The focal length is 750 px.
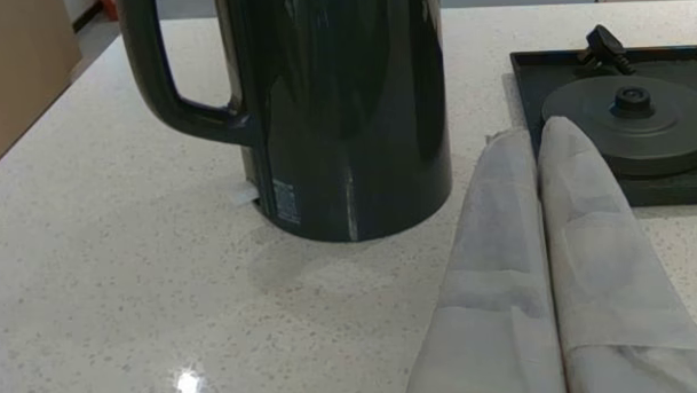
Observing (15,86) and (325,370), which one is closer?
(325,370)

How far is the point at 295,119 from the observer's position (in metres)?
0.456

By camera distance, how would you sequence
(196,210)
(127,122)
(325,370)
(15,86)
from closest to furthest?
(325,370) → (196,210) → (127,122) → (15,86)

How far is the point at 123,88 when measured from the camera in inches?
28.65

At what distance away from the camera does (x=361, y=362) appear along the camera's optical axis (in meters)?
0.404

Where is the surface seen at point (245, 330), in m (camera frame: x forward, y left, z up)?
(0.437, 0.056, -0.076)

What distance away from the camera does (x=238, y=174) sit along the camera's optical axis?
1.904ft

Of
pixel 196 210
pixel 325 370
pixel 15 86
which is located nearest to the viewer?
pixel 325 370

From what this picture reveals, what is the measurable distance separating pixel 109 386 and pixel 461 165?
285 mm

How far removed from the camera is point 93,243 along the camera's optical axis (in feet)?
1.727

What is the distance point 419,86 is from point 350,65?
0.167 feet

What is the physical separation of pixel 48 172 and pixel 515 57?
1.326 ft

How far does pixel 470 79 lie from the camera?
686 millimetres

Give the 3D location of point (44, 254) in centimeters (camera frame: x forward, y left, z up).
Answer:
(52.4, 19.5, -3.8)

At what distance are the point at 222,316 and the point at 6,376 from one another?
0.382 ft

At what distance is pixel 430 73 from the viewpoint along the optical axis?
0.466 meters

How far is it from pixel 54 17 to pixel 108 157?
2.482 metres

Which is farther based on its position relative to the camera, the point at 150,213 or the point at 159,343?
the point at 150,213

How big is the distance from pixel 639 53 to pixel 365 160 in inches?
13.72

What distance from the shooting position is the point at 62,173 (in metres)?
0.605

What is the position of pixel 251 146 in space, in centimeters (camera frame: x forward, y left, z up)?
(47.7, 5.8, 3.1)

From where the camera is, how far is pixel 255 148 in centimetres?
47.9

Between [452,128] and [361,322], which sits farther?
[452,128]
